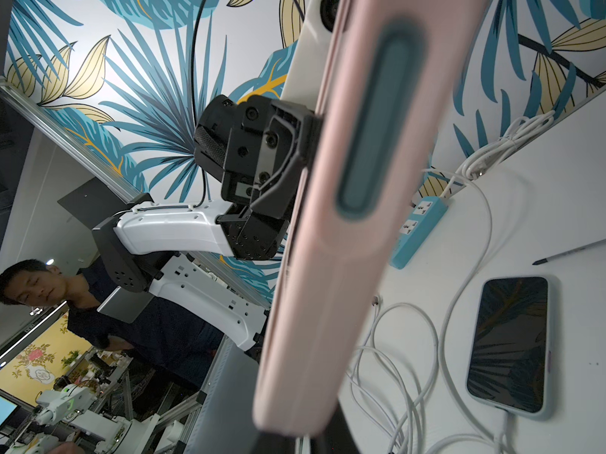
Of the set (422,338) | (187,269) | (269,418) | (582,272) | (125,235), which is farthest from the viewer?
(187,269)

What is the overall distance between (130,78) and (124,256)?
439 mm

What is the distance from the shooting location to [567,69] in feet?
1.57

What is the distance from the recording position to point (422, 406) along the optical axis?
0.33 m

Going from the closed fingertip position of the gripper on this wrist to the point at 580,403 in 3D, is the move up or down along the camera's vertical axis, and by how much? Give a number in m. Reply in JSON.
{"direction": "down", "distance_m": 0.099}

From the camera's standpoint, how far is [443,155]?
58.4 cm

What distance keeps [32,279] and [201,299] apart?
42.73 inches

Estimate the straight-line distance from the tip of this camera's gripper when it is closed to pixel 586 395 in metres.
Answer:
0.30

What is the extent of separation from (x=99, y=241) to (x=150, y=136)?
38.1 centimetres

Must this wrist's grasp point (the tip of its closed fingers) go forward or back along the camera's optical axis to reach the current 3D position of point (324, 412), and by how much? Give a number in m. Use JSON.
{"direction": "back", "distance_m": 0.038}

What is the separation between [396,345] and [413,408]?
0.09 meters

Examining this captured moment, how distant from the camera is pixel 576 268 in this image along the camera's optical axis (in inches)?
11.70

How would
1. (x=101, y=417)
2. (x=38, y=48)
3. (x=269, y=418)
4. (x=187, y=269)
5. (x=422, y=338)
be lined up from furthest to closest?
(x=101, y=417) → (x=38, y=48) → (x=187, y=269) → (x=422, y=338) → (x=269, y=418)

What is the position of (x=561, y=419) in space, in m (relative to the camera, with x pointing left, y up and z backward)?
(-0.235, -0.163, -0.235)

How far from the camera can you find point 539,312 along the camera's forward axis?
289 mm

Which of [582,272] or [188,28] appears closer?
[582,272]

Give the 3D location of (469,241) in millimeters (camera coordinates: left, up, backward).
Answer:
(-283, -23, -436)

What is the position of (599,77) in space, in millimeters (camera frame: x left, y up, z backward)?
(-558, 262, -479)

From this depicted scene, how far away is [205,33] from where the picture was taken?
52.1 cm

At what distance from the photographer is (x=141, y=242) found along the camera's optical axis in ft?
1.20

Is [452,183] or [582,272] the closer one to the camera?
[582,272]

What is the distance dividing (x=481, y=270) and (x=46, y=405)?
1.17m

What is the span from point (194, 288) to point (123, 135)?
0.48 metres

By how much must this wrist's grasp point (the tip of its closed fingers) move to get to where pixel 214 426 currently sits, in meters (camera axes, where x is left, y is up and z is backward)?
(0.229, -0.436, -0.573)

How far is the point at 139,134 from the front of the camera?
65.6cm

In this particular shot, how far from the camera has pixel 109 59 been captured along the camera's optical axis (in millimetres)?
571

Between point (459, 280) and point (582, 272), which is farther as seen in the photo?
point (459, 280)
